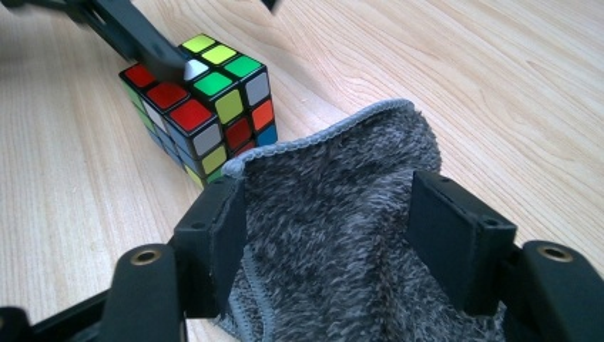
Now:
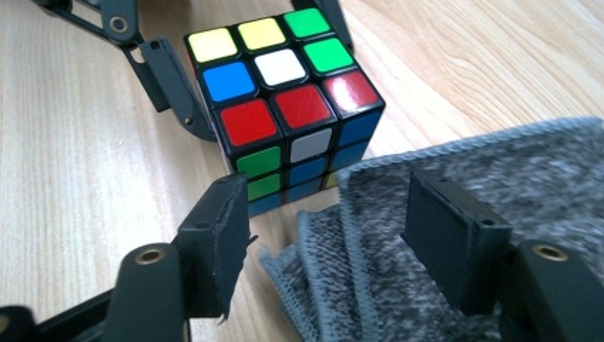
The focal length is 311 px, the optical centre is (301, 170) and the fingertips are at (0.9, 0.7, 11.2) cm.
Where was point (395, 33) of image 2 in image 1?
[301, 66]
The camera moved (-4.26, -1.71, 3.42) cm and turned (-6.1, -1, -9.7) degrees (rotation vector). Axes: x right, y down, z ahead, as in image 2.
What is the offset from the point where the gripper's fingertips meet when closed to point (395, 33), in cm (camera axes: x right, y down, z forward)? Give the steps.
In image 1: (301, 66)
Lens distortion: small
Without the rotation = (301, 66) rotated by (6.1, 1, 9.7) degrees = (328, 30)
Shift in x = 328 - 395 = -67 px
Pixels from centre = 328 - 301 = 27 px
Depth = (focal length * move right - pixels from centre * move ahead) / shift = (311 * (-4.26) - 27 * 3.42) / (-67) = (-1324.86 - 92.34) / (-67) = -1417.2 / (-67) = 21.2 cm
Right of the camera = (x - centre x) * depth / focal length = (395 - 301) * 21.2 / 311 = 6.4 cm
Down from the camera = (y - centre y) * depth / focal length = (33 - 170) * 21.2 / 311 = -9.3 cm
Offset = (right, down, depth) - fingertips = (6.4, -9.3, 21.2) - (0.9, 0.7, 11.2) = (5.5, -10.0, 10.0) cm
Between the fingers? no
